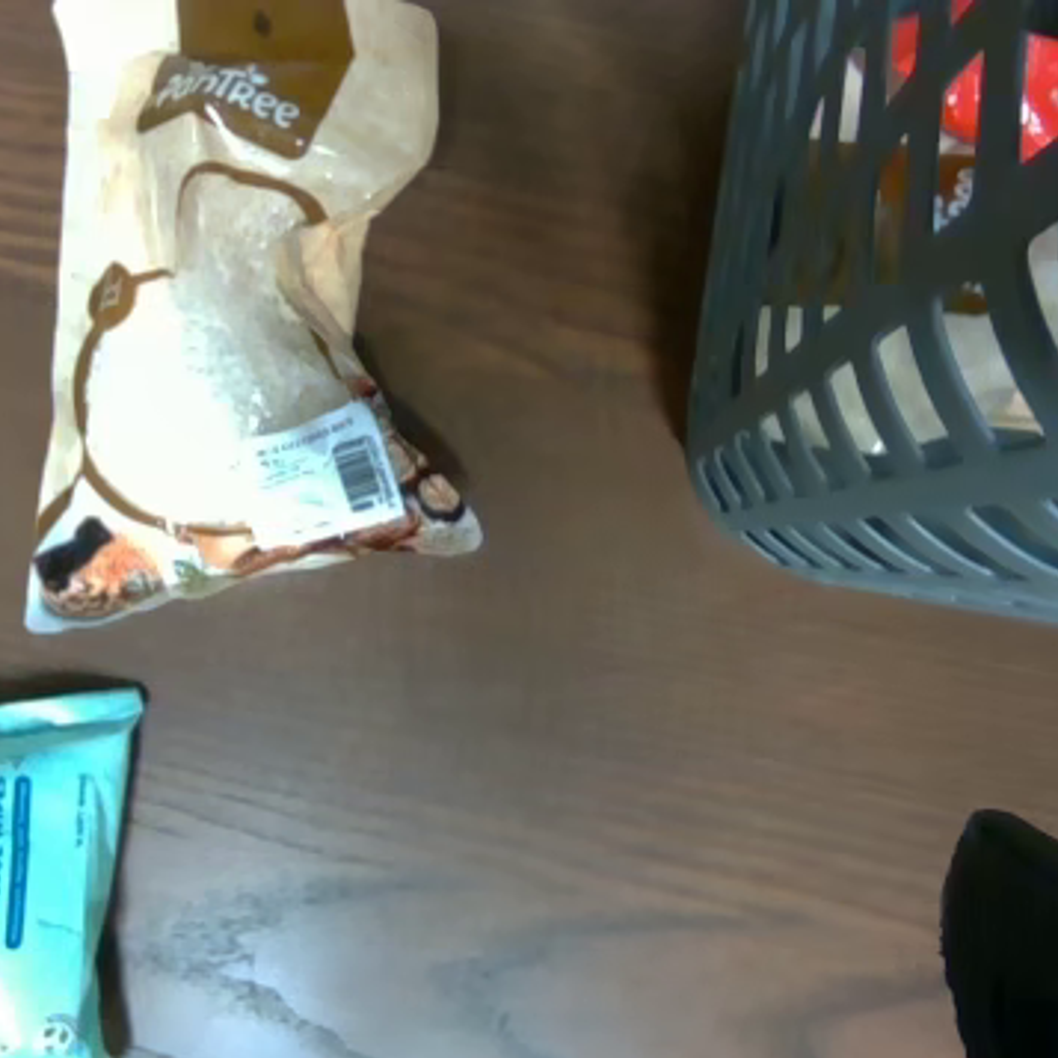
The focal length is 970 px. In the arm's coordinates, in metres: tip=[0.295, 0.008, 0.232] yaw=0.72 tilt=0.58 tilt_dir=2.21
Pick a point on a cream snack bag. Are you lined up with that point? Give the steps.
Cream snack bag: pixel (232, 463)
Where the gripper would land: (360, 717)
Gap right in the picture: about -0.044 m
Gap up in the picture: about 0.084 m
Picture right, in the arm's axes = (cos(yaw), sin(yaw)) = (cos(0.72), sin(0.72)) = (0.752, 0.659)
Picture up, in the arm's axes = (-sin(yaw), cos(yaw)) = (-0.659, 0.752)
Move = gap right * picture right + gap up * picture up = -0.044 * (0.752, 0.659) + 0.084 * (-0.659, 0.752) = (-0.088, 0.034) m
Goal = tip + move = (0.295, 0.008) + (-0.088, 0.034) = (0.207, 0.042) m
Length of the move = sqrt((-0.088)^2 + 0.034^2) = 0.094 m
Lined up (within 0.02 m)? 0.094 >= 0.02, so no
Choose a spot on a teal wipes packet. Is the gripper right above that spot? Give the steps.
Teal wipes packet: pixel (10, 772)
Where the gripper would land: (360, 717)
Gap right in the picture: about -0.109 m
Gap up in the picture: about -0.015 m
Picture right, in the arm's axes = (cos(yaw), sin(yaw)) = (cos(0.72), sin(0.72)) = (0.752, 0.659)
Picture up, in the arm's axes = (-sin(yaw), cos(yaw)) = (-0.659, 0.752)
Move = gap right * picture right + gap up * picture up = -0.109 * (0.752, 0.659) + (-0.015) * (-0.659, 0.752) = (-0.072, -0.083) m
Goal = tip + move = (0.295, 0.008) + (-0.072, -0.083) = (0.223, -0.075) m
Length of the move = sqrt((-0.072)^2 + (-0.083)^2) = 0.110 m
Lined up (within 0.02 m)? 0.110 >= 0.02, so no
